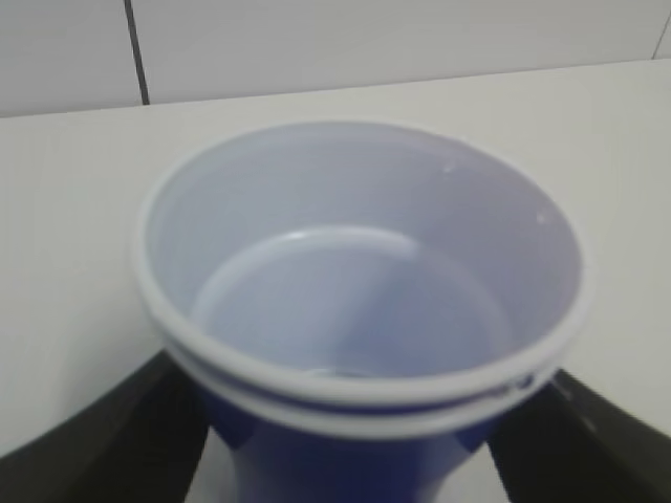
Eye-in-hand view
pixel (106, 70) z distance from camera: 0.288 metres
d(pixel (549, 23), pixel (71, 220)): 0.332 metres
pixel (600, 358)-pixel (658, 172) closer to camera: pixel (600, 358)
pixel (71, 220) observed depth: 0.207 metres
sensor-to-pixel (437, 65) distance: 0.354 metres
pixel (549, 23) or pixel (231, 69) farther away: pixel (549, 23)
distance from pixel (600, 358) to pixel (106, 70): 0.277 metres
